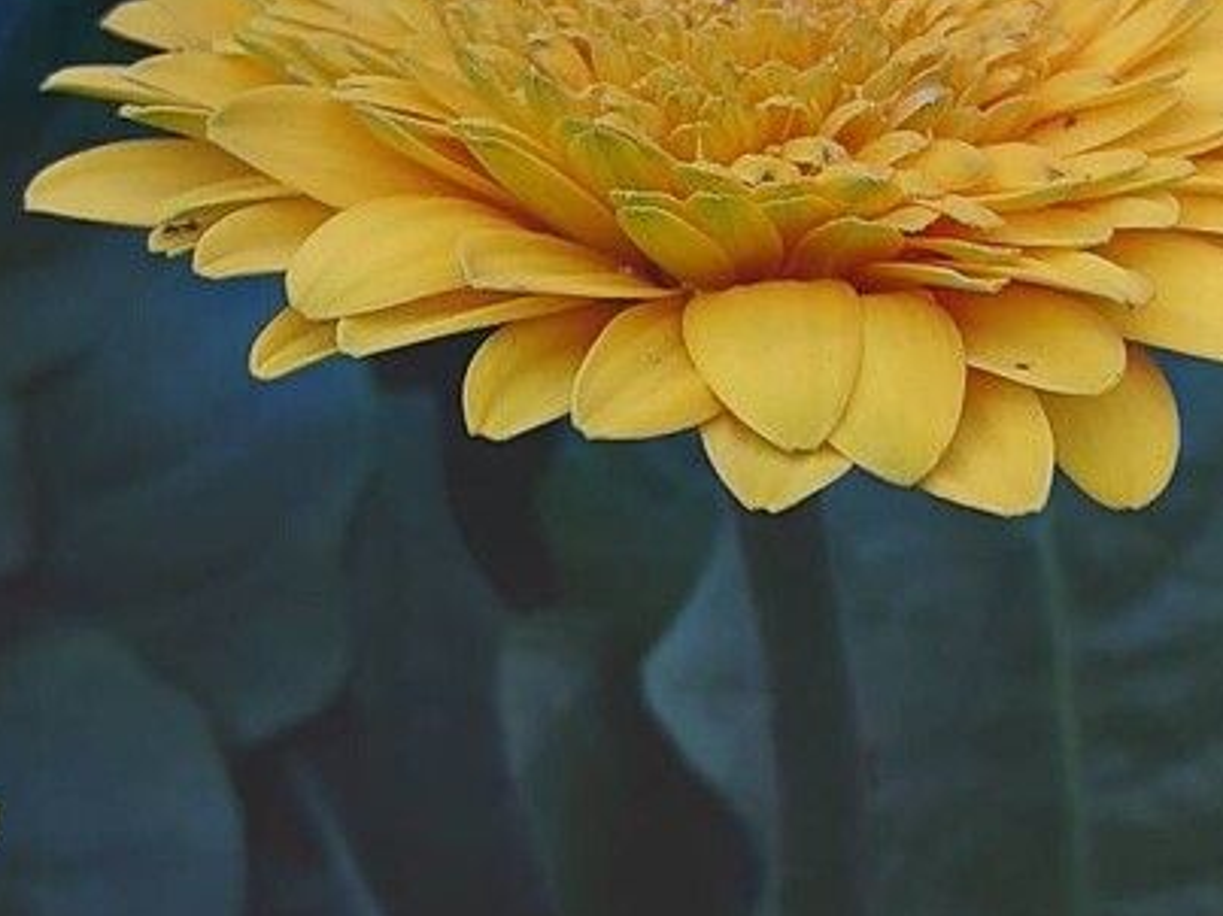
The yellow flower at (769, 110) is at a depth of 0.259 metres.
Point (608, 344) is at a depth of 0.246 metres.
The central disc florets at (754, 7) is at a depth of 0.265 metres.
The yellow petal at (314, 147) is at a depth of 0.256 metres.
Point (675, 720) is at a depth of 0.314 metres.
